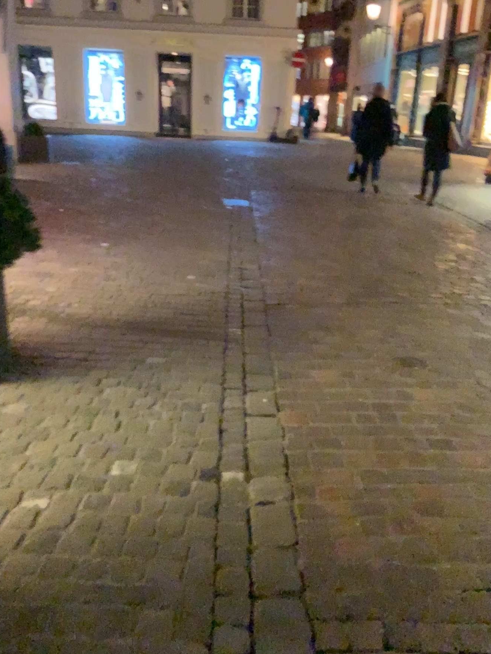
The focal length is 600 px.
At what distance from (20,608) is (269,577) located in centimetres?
69

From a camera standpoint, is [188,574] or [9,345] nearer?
[188,574]

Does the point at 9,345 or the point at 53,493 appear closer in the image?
the point at 53,493

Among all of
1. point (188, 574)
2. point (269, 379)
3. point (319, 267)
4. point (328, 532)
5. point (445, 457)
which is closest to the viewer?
point (188, 574)

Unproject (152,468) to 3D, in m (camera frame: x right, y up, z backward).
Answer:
(-0.35, -0.53, -2.23)

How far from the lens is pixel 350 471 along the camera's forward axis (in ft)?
7.40

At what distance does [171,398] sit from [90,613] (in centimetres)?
126

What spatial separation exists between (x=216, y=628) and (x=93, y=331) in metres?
2.19

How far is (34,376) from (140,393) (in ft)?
1.77

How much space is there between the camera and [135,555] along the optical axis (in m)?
1.80

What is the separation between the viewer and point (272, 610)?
5.37 ft

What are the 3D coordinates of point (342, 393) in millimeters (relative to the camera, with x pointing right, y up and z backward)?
(463, -316, -2861)

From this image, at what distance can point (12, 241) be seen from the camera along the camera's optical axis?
2669 millimetres

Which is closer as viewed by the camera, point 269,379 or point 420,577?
point 420,577

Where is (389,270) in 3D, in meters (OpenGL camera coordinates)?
(1.19, 0.47, -4.95)

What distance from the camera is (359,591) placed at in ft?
5.56

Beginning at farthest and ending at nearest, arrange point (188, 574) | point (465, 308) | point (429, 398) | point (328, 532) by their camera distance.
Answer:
point (465, 308) > point (429, 398) > point (328, 532) > point (188, 574)

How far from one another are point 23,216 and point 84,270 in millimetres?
1848

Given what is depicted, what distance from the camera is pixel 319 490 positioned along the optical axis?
7.03 feet

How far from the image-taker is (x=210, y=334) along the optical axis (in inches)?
140

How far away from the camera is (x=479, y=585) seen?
5.64ft

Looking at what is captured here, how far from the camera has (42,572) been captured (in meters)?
1.71

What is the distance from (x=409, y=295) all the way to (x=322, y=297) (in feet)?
2.11
